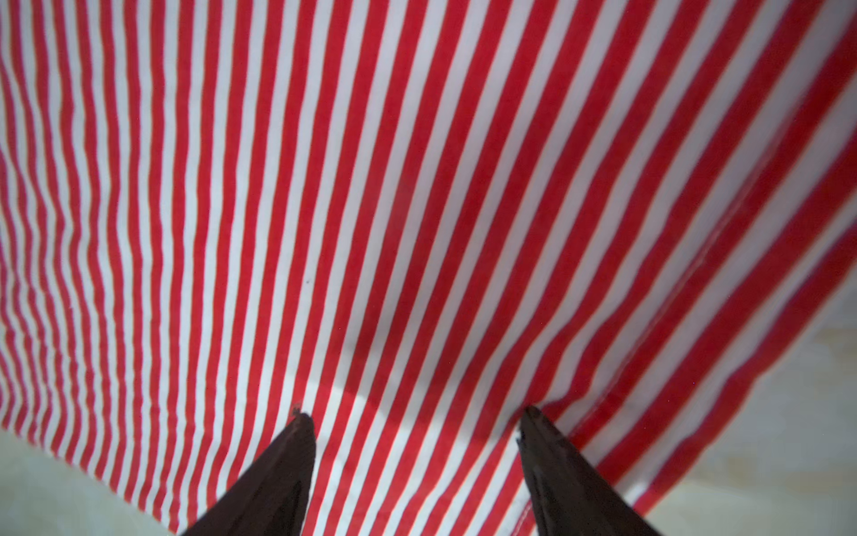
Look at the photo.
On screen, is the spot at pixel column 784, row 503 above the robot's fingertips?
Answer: no
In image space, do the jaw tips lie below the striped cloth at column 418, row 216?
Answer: yes
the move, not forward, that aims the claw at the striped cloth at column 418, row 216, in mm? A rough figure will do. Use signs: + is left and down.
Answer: (1, -58)
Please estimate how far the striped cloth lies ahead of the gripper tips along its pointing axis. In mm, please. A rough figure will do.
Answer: 26
